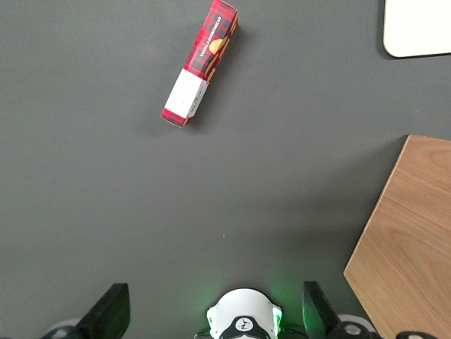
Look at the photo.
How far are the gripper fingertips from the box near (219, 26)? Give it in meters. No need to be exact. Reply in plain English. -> The gap between the jaw tips and the box near (219, 26) is about 0.44 m.
